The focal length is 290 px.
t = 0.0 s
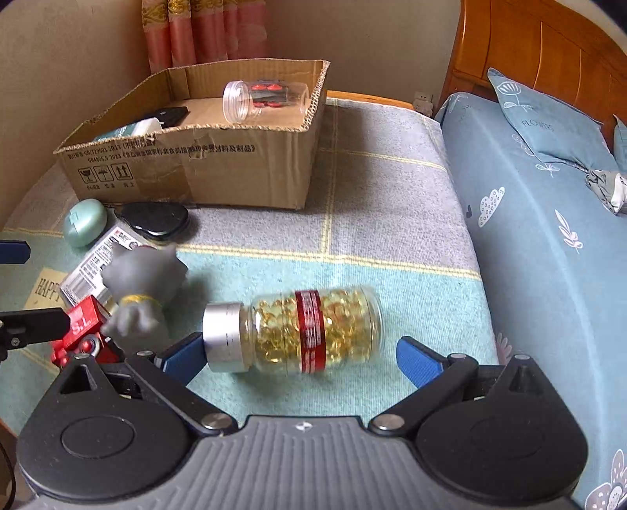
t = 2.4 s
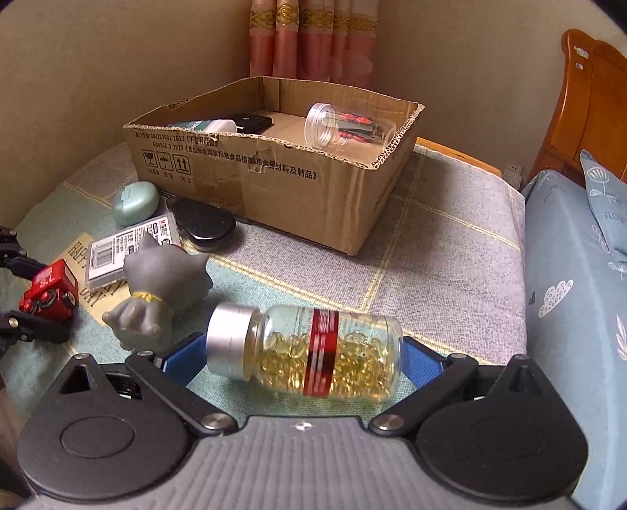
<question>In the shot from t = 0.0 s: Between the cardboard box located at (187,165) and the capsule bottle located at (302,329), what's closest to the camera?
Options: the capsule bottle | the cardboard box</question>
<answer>the capsule bottle</answer>
